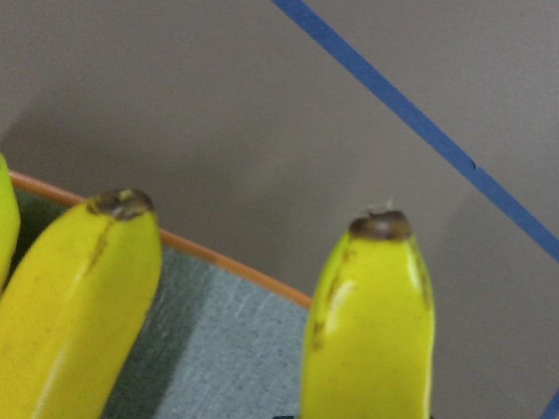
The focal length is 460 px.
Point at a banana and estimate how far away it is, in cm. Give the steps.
Pixel: (76, 299)
Edge pixels: (10, 281), (134, 338)
Size in the image = sqrt((134 - 10)^2 + (338 - 281)^2) = 136 px
Actual size ≈ 3.8 cm
Depth = focal length * actual size / size in the image = 460 * 3.8 / 136 = 12.9 cm
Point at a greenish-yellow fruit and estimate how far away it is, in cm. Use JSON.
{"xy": [10, 216], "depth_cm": 13.2}
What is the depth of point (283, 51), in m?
0.22
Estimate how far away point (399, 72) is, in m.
0.23
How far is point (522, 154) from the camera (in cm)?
25.6
